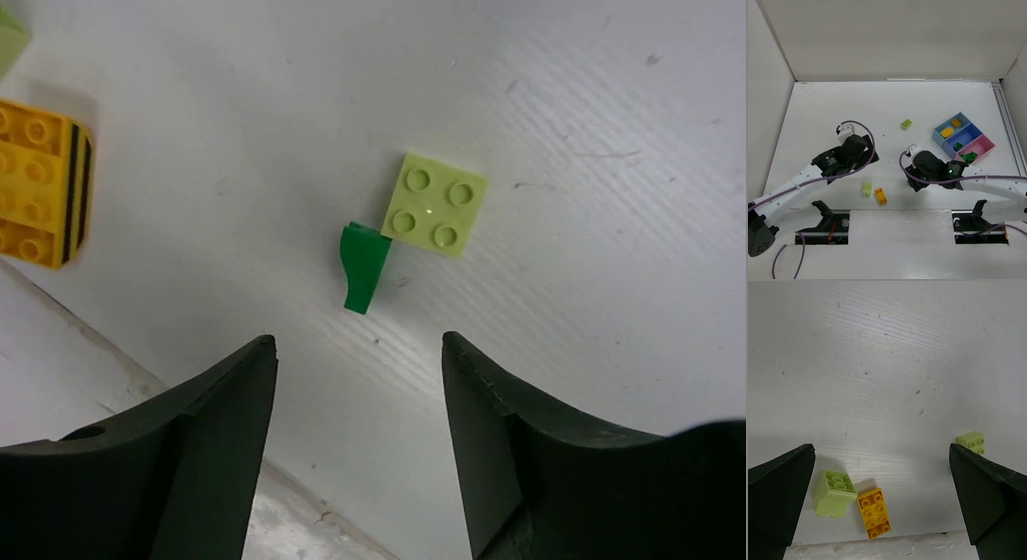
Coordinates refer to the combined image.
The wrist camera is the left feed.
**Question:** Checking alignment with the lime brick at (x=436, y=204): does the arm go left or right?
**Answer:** right

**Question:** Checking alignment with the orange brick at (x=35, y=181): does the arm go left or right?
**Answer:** left

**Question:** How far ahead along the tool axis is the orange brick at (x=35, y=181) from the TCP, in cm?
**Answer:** 7 cm

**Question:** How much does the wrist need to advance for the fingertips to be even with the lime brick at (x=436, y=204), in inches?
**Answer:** 2 in

